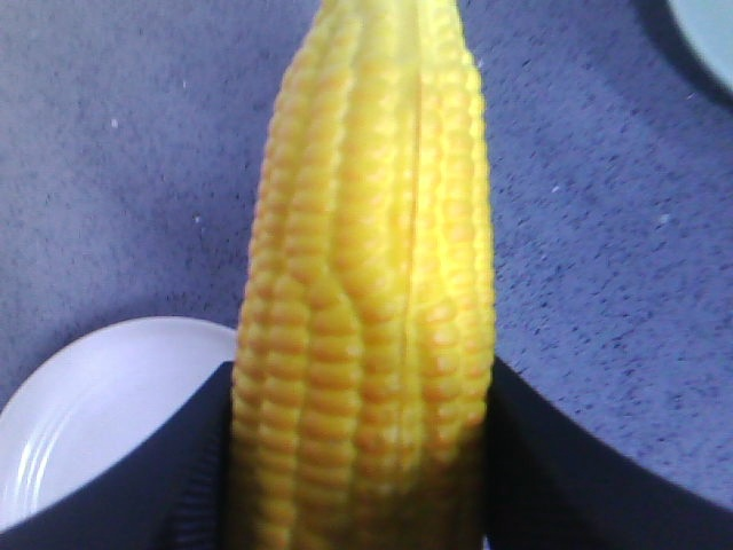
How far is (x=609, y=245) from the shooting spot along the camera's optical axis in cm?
27.9

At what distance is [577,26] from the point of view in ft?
0.988

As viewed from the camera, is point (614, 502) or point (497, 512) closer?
point (614, 502)

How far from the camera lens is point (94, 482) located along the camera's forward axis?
0.244 feet

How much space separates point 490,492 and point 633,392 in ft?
0.660

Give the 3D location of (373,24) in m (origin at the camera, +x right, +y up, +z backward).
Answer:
(0.004, 0.037, -0.093)

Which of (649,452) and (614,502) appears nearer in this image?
(614,502)

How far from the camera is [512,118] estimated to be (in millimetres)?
298

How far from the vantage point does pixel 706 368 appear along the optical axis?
26.3 cm

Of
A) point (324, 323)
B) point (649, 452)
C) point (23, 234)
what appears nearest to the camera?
point (324, 323)

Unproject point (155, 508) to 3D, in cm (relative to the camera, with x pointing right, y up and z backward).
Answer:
(-2.3, -3.0, -6.7)

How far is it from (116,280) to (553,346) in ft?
0.773

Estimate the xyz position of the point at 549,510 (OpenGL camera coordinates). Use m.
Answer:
(0.025, -0.033, -0.072)

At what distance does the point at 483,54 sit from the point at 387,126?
0.245 metres

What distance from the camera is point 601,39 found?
298 millimetres

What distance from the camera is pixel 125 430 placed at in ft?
0.965

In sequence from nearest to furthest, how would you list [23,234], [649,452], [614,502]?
[614,502]
[649,452]
[23,234]

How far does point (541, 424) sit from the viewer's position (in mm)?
86

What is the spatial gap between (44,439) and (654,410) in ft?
0.987

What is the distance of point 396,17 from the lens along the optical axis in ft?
0.307

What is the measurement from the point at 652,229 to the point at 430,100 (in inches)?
9.07

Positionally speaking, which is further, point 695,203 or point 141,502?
point 695,203

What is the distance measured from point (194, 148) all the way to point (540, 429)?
0.281 meters
